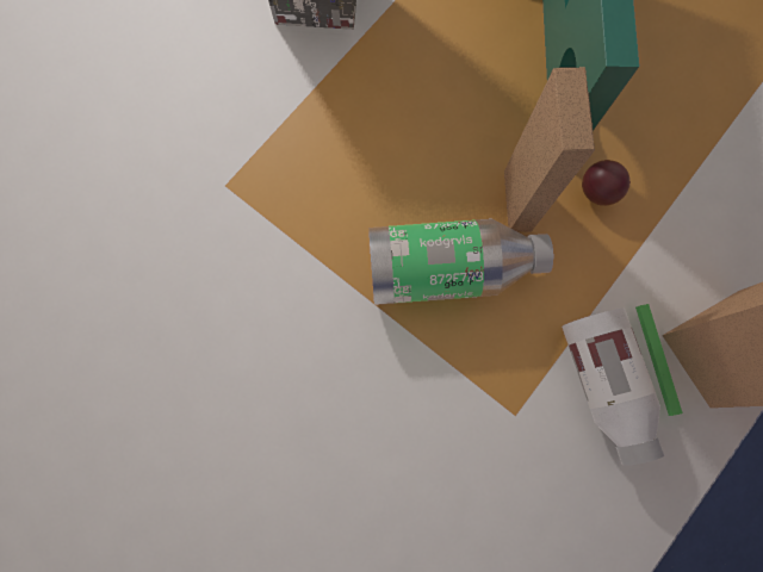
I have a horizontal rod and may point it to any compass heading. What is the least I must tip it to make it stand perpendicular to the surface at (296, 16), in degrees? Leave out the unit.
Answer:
0
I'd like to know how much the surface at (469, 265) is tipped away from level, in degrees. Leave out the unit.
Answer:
23
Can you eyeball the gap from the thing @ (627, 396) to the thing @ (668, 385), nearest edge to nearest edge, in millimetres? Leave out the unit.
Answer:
20
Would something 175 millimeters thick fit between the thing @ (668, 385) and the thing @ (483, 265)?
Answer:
No.
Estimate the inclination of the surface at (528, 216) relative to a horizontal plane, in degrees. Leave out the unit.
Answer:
90
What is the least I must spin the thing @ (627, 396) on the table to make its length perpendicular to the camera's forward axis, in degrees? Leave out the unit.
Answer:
75
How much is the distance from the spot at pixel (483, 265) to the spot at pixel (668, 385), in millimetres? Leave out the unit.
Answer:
176
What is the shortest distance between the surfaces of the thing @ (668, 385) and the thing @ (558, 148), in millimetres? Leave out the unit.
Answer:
102
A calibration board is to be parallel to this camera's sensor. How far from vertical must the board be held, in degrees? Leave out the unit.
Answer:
77
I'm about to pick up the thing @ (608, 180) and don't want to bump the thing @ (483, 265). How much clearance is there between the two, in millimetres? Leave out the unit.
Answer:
55
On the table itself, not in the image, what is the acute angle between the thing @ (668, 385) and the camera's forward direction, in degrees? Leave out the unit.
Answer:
10
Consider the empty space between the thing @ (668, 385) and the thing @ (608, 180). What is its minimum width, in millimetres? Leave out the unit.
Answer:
84
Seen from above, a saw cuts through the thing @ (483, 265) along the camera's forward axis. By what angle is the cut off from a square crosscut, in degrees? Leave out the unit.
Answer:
4
